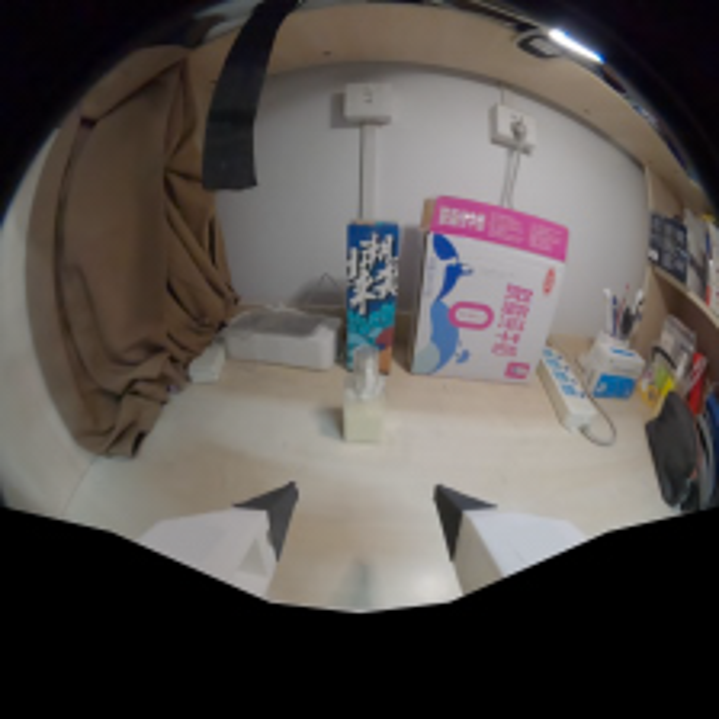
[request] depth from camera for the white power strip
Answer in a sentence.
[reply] From the lens, the white power strip is about 34.8 centimeters away.
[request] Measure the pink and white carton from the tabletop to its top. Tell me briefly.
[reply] The pink and white carton stands 26.8 centimeters high.
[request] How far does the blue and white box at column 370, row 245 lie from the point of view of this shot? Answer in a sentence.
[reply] The blue and white box at column 370, row 245 is at a depth of 34.7 centimeters.
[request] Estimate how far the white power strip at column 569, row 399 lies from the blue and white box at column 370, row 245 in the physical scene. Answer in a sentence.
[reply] As the crow flies, the blue and white box at column 370, row 245 to the white power strip at column 569, row 399 is 38.2 centimeters.
